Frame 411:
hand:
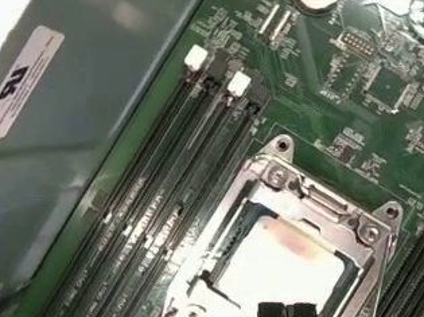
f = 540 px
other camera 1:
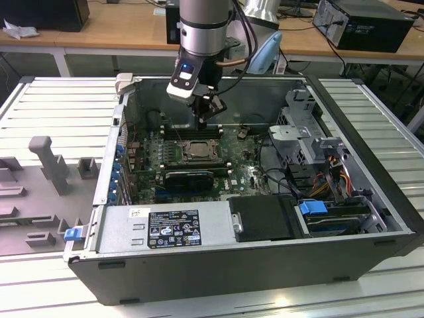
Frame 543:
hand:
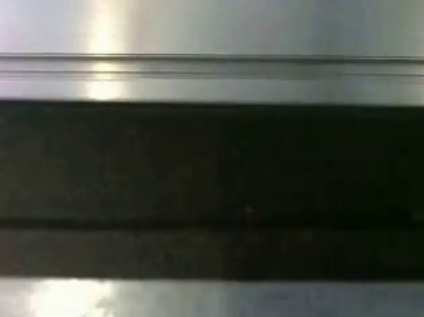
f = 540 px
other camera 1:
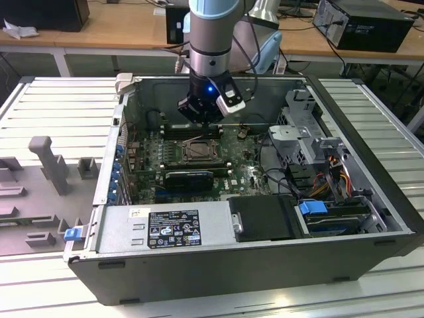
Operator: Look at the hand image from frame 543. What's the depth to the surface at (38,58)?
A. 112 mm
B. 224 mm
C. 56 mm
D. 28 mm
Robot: B. 224 mm
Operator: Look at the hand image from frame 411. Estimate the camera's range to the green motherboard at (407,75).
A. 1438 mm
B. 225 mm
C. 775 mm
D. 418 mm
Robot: B. 225 mm
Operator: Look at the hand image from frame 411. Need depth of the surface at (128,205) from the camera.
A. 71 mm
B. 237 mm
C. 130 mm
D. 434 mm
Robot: B. 237 mm
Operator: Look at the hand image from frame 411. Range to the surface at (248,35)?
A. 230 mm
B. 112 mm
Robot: A. 230 mm
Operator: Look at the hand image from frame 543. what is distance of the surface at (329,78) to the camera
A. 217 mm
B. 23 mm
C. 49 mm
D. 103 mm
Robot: A. 217 mm
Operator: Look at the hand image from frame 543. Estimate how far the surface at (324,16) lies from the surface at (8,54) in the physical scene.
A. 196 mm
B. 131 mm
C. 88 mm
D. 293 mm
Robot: B. 131 mm
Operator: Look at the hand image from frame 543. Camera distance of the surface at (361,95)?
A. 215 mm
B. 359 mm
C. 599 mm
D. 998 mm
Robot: A. 215 mm
